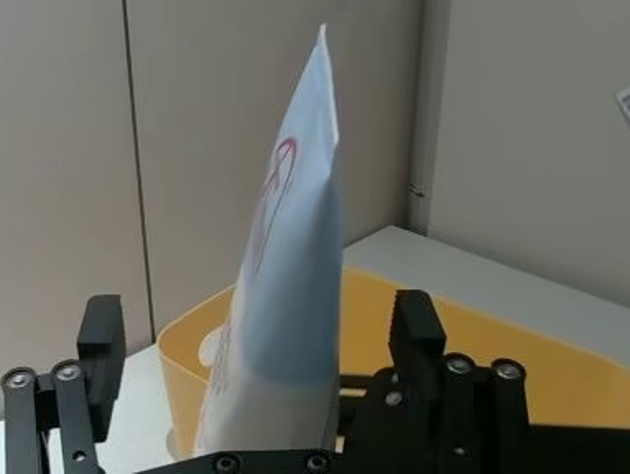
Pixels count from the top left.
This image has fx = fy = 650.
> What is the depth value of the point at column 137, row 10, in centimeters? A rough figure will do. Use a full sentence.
The estimated depth of the point at column 137, row 10 from the camera is 52cm.
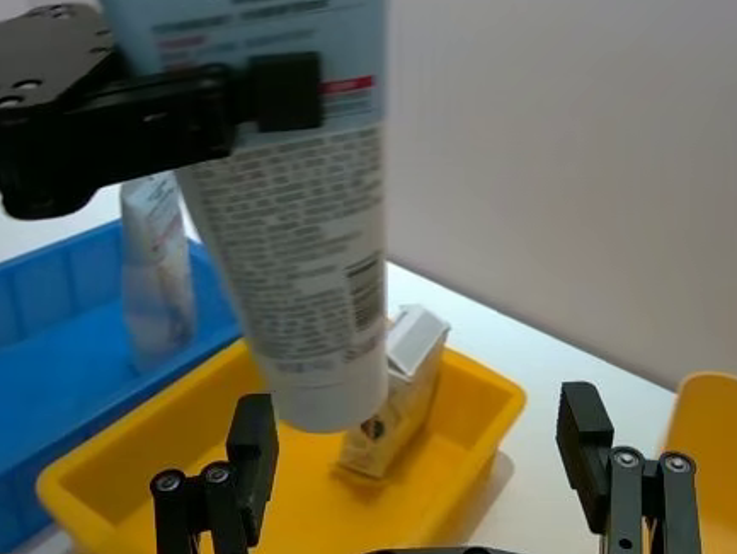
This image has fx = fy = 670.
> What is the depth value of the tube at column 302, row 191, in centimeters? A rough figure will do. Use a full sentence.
The estimated depth of the tube at column 302, row 191 from the camera is 18cm.
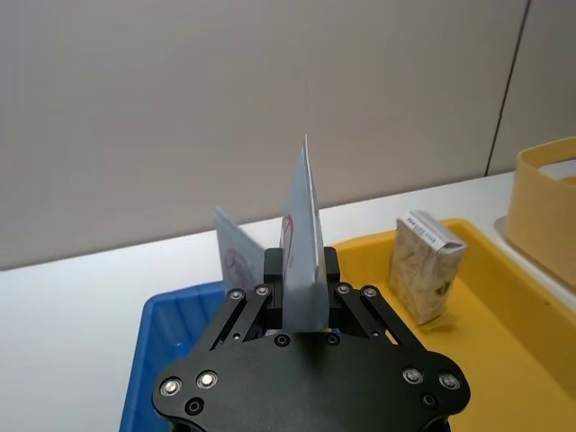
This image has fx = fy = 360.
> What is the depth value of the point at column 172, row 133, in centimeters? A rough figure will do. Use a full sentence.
The estimated depth of the point at column 172, row 133 from the camera is 44cm.
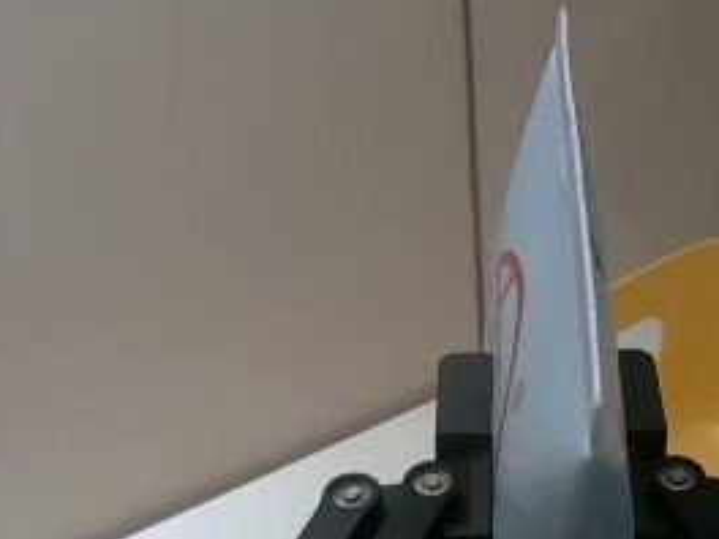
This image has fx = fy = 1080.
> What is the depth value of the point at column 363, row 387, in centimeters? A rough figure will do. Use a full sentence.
The estimated depth of the point at column 363, row 387 from the camera is 67cm.
